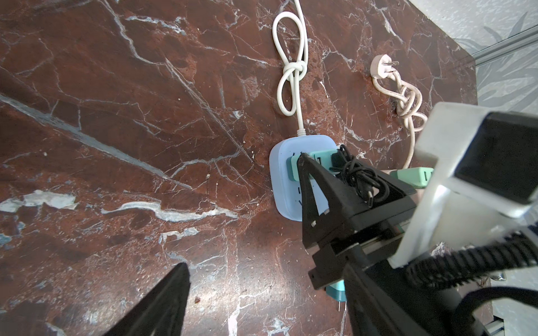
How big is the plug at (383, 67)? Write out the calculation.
True size ~ 4.3 cm
Edges: (371, 62), (392, 72)
Size in pixels = sqrt((392 - 371)**2 + (72 - 62)**2) = 23 px
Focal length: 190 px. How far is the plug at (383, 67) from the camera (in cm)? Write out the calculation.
Distance from the camera = focal length * true size / size in pixels = 190 * 4.3 / 23 = 35.5 cm
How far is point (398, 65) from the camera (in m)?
0.400
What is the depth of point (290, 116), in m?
0.268
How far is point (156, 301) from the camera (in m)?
0.069
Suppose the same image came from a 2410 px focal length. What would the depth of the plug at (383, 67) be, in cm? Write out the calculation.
Distance from the camera = focal length * true size / size in pixels = 2410 * 4.3 / 23 = 450.6 cm
